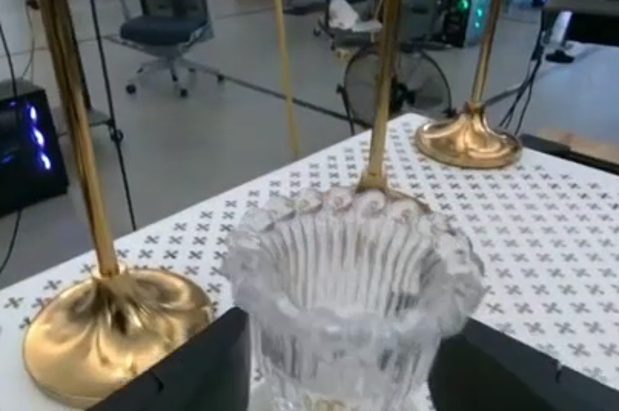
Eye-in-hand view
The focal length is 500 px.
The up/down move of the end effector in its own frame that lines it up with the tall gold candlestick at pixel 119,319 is 3 cm down.
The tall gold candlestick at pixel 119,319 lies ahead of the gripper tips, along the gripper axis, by 5 cm.
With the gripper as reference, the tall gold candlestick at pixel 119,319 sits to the left.
